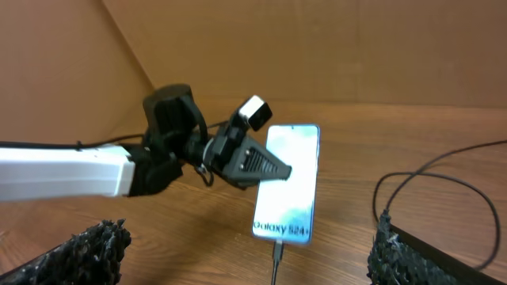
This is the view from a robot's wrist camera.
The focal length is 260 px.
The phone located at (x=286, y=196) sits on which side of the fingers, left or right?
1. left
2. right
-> 2
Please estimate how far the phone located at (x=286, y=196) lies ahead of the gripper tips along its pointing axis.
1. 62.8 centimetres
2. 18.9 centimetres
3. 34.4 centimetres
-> 2
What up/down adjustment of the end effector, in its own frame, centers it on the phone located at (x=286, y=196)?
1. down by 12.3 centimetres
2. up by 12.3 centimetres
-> 1
